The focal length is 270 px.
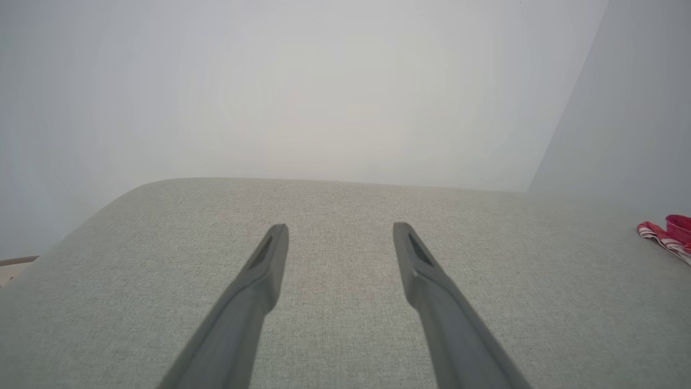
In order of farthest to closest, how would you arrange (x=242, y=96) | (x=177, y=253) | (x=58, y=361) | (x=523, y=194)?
(x=242, y=96), (x=523, y=194), (x=177, y=253), (x=58, y=361)

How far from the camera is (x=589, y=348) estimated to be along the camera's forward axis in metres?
0.232

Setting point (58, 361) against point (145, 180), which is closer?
point (58, 361)

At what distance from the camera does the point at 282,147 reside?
26.65 inches

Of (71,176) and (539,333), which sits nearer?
(539,333)

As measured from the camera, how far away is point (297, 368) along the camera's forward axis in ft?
0.681

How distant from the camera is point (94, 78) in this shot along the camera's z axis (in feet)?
1.872

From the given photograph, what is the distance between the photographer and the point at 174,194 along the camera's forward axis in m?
0.445

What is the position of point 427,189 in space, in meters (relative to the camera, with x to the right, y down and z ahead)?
(0.162, 0.008, 0.491)

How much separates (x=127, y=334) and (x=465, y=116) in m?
0.755

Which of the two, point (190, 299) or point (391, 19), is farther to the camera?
point (391, 19)

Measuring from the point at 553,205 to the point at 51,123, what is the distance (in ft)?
3.601

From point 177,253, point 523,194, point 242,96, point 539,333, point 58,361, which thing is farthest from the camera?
point 242,96

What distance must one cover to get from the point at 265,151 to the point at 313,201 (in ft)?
1.021

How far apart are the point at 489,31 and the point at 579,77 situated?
11.17 inches

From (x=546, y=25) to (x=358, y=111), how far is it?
1.606ft

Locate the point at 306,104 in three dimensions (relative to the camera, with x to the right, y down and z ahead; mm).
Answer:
(-82, -196, 638)

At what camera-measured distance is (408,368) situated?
21.2 centimetres

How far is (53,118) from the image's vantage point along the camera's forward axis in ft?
1.952

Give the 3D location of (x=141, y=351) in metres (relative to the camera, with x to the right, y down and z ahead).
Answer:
(-0.161, 0.136, 0.208)

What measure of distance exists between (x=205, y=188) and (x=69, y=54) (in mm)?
459

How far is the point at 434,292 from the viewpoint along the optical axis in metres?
0.071

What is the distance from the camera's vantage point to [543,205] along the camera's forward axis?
0.464 metres
